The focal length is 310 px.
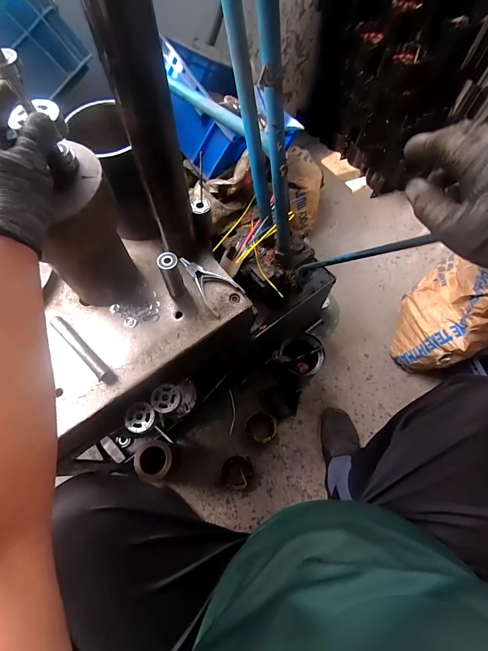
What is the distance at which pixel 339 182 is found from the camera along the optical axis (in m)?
1.283

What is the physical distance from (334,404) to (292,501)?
0.952ft

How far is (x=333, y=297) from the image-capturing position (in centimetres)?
105.9

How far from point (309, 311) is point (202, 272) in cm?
54.6

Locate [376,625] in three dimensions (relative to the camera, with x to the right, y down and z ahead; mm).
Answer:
(101, 228, 237)

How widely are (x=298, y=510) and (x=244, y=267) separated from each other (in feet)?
1.554

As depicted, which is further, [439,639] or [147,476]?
[147,476]

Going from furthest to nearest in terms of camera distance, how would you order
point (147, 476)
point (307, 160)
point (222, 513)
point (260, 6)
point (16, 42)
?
point (307, 160)
point (222, 513)
point (147, 476)
point (16, 42)
point (260, 6)

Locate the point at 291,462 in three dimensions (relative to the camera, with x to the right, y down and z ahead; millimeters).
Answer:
(130, 377, 857)

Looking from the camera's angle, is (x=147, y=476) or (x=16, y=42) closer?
(x=16, y=42)

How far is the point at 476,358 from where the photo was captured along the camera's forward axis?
0.826 meters

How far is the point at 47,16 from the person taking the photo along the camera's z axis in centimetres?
47.9

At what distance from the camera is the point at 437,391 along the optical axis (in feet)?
1.609

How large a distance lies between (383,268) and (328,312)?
29.2cm

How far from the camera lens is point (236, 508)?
81.1cm

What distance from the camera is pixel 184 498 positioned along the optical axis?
813mm

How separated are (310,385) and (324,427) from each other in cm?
12.8

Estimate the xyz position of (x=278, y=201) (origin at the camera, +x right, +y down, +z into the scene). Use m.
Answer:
(0.062, -0.221, 0.559)

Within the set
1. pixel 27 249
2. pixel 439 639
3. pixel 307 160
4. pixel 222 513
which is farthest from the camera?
pixel 307 160

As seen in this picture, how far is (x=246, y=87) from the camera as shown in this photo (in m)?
0.456

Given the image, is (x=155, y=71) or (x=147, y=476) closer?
(x=155, y=71)

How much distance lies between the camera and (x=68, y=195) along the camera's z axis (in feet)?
1.223

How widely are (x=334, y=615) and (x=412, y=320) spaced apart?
2.723 feet
